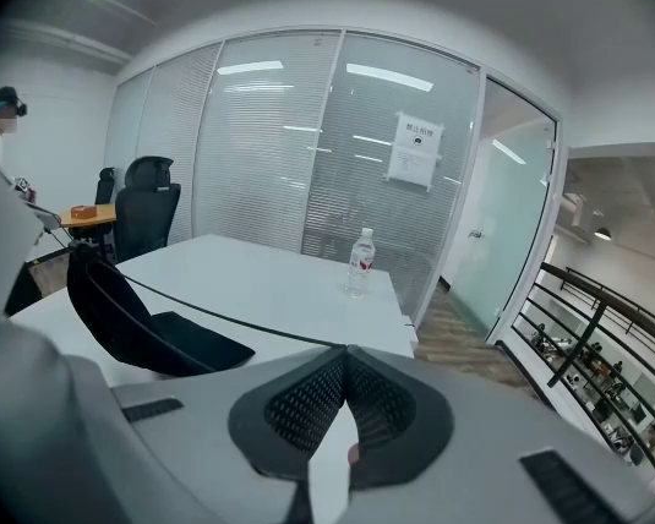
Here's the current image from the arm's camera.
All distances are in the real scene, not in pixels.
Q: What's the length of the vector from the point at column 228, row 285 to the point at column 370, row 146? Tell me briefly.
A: About 117.7 cm, straight-line.
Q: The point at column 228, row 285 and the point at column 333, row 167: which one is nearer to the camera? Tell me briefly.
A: The point at column 228, row 285, it seems.
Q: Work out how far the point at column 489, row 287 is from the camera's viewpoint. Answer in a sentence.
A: Its depth is about 152.2 cm.
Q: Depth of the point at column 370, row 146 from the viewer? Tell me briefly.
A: 109.9 cm or so.
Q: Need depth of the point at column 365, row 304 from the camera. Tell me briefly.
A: 56.2 cm.
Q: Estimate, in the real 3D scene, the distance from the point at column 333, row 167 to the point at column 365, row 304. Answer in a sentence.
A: I get 100.9 cm.
